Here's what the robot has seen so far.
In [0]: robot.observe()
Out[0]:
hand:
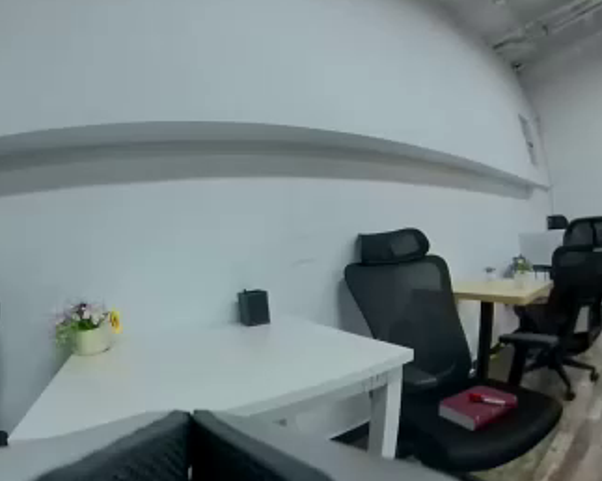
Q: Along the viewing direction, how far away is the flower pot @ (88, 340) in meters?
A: 0.620 m from the camera.
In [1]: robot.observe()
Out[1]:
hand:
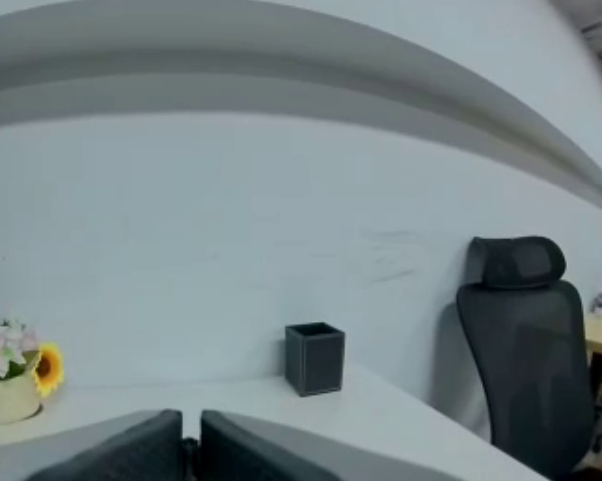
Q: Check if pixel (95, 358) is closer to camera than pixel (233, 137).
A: yes
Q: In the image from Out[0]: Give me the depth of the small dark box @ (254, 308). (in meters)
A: 0.964 m from the camera.
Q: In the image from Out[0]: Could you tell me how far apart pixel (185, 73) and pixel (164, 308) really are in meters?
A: Approximately 0.850 m.
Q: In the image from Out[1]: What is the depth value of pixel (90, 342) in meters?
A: It's 0.411 m away.
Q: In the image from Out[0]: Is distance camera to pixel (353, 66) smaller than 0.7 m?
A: no
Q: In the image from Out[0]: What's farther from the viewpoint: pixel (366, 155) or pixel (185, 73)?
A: Pixel (366, 155) is deeper.
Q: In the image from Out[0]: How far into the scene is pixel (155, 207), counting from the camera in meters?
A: Its depth is about 0.908 m.
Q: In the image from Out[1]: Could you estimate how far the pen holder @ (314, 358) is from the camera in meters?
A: Looks like 0.501 m.
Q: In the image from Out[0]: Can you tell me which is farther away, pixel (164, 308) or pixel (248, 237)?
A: Pixel (248, 237) is further away.
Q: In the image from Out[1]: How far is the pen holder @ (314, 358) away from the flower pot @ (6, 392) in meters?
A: Around 0.542 m.
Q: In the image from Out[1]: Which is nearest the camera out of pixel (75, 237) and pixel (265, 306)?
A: Going with pixel (75, 237).
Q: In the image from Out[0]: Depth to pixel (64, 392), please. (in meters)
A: Depth: 0.375 m.
